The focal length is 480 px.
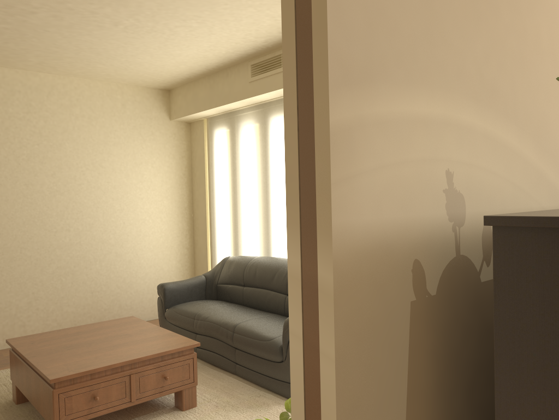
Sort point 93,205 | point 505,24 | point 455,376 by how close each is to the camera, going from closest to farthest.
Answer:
point 455,376 → point 505,24 → point 93,205

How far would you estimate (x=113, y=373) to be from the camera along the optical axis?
3.19m

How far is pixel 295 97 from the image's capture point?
83cm

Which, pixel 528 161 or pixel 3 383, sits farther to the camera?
pixel 3 383

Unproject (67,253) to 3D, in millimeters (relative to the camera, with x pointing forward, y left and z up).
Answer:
(5595, 2451, -502)

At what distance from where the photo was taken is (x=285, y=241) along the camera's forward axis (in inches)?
204

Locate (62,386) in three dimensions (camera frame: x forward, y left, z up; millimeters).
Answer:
(2980, 1336, -1084)

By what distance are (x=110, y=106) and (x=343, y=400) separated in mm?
5783

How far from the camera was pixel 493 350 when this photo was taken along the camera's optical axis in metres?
1.14

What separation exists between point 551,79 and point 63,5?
136 inches

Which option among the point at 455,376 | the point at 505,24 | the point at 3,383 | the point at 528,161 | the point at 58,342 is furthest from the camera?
the point at 3,383

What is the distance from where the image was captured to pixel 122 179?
6.02m

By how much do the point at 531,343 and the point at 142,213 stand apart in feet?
19.1

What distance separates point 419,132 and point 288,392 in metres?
3.14

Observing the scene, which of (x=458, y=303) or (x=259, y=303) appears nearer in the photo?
(x=458, y=303)

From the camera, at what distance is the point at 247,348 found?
4018mm

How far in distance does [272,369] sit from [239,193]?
250 cm

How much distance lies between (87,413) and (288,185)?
9.40 feet

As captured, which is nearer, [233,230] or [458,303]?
[458,303]

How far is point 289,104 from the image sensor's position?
0.84m

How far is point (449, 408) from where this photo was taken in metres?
1.01

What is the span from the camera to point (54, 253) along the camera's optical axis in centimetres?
551

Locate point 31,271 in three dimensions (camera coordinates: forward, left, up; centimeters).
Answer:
(535, 274, -68)
